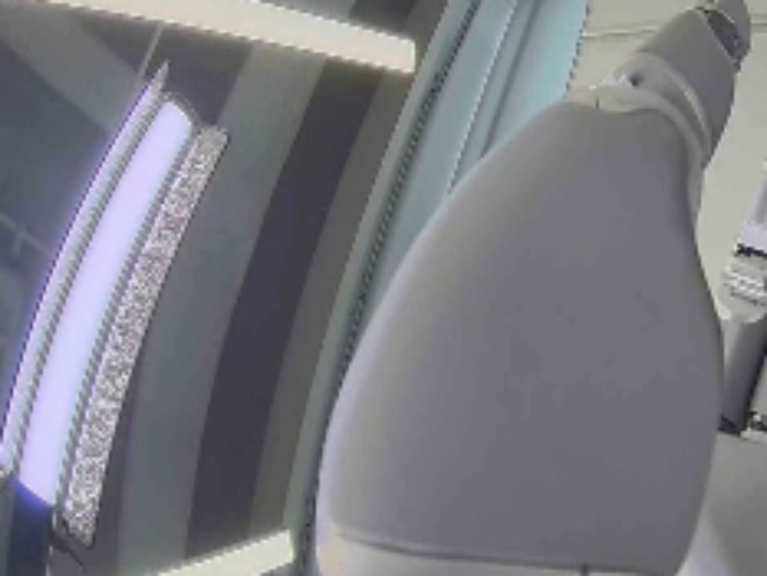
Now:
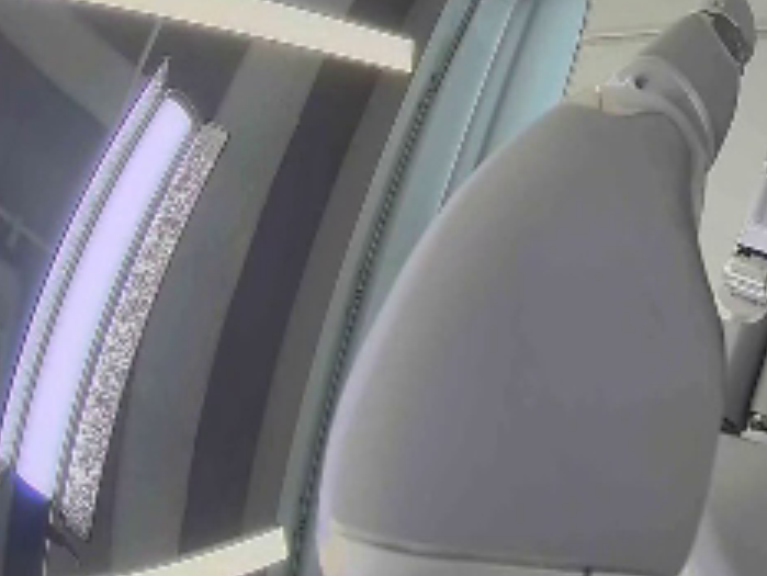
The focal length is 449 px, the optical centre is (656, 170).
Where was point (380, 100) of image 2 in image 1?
[382, 101]
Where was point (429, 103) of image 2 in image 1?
[432, 103]
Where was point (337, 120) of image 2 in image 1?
[339, 122]
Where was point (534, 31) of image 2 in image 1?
[536, 30]
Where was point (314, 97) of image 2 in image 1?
[316, 99]
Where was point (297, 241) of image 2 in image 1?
[301, 244]
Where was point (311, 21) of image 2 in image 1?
[313, 24]
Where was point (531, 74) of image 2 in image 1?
[533, 73]
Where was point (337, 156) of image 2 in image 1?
[340, 158]
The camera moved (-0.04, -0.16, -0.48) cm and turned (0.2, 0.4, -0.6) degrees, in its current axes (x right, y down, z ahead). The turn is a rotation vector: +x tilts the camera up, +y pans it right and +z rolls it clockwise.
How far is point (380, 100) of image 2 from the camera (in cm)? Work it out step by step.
In image 1: (382, 101)
Lens distortion: too large to triangulate
Estimated depth: about 145.9 cm
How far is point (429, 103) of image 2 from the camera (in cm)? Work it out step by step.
In image 1: (432, 103)
Lens distortion: too large to triangulate
Estimated depth: about 164.0 cm
